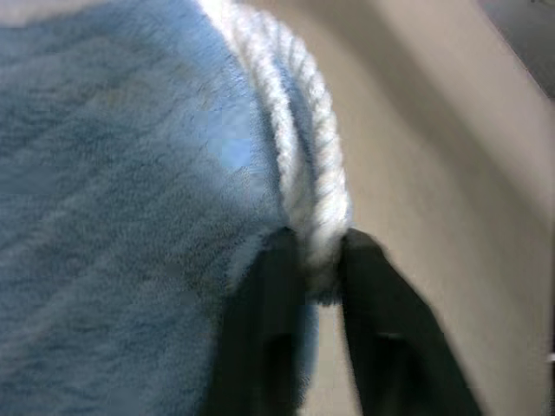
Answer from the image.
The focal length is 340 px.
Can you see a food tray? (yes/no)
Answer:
No.
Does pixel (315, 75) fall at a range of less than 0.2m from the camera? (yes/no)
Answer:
Yes.
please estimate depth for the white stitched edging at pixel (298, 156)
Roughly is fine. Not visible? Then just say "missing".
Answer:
Approximately 0.10m.
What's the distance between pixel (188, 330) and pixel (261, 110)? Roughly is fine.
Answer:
Approximately 0.07m.
